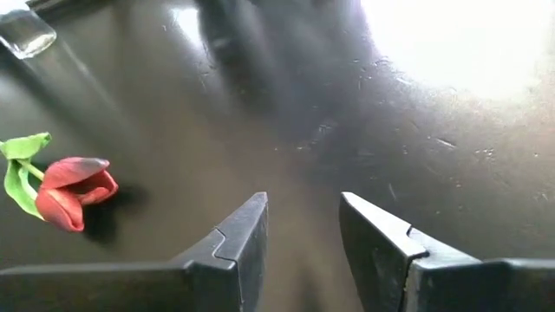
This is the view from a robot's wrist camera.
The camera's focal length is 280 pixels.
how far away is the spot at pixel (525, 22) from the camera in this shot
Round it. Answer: Looks like 21 centimetres.
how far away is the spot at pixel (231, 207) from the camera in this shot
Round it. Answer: Looks like 17 centimetres.
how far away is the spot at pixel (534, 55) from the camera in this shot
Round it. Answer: Looks like 19 centimetres.
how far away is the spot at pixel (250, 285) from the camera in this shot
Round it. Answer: Looks like 7 centimetres.
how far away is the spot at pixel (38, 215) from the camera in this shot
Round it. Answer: Looks like 20 centimetres.
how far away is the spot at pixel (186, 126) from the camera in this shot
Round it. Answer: Looks like 23 centimetres.
